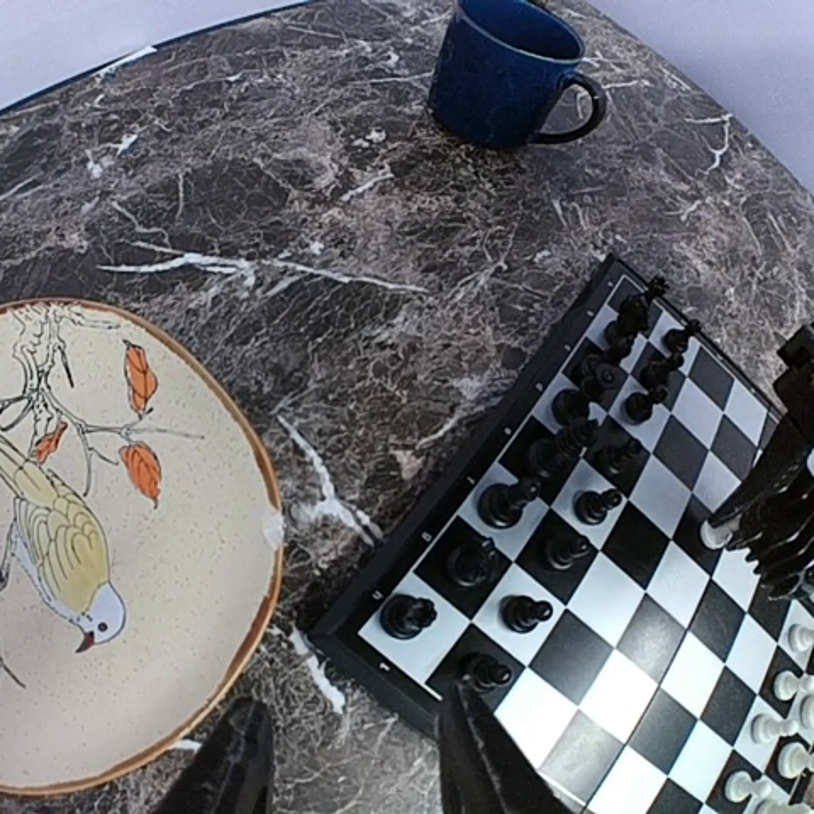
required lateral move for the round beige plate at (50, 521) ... Left.
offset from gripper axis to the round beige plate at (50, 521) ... 12.1 centimetres to the left; 4.0 centimetres down.
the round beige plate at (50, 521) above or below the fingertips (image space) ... Above.
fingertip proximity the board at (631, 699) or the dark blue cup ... The board.
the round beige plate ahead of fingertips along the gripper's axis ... 11.2 centimetres.
